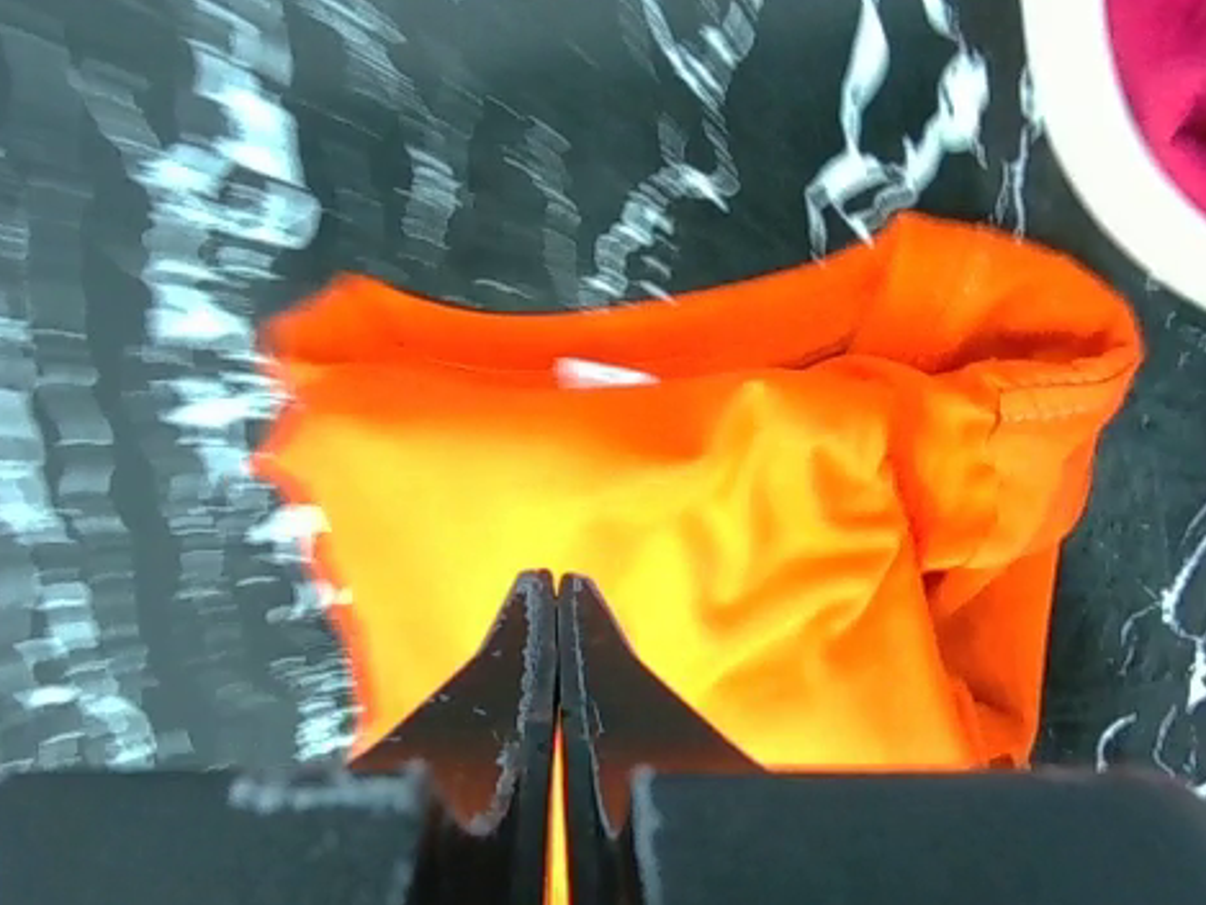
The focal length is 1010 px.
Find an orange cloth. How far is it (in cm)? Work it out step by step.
Pixel: (819, 520)
Opposite edges: (318, 502), (1086, 488)
Apparent size = sqrt((1086 - 318)**2 + (502 - 488)**2) = 768 px
Physical size ~ 20.3 cm
Distance = focal length * physical size / apparent size = 1010 * 20.3 / 768 = 26.7 cm
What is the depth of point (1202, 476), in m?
0.275
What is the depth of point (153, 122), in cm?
34.9
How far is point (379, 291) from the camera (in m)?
0.334
